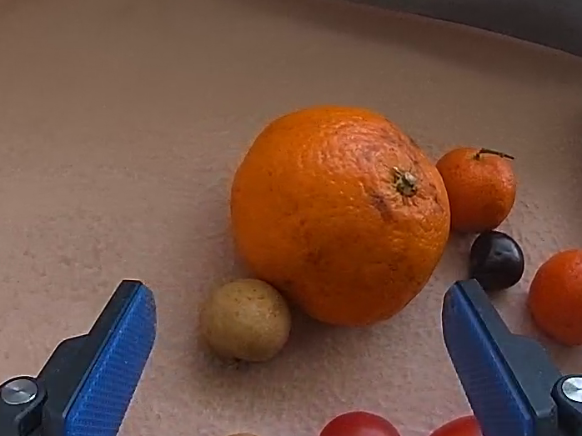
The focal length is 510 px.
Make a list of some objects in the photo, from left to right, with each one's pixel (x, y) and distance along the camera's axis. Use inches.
1. large orange fruit: [338, 209]; 5.5 in
2. orange fruit: [480, 184]; 7.5 in
3. dark round fruit: [496, 261]; 7.2 in

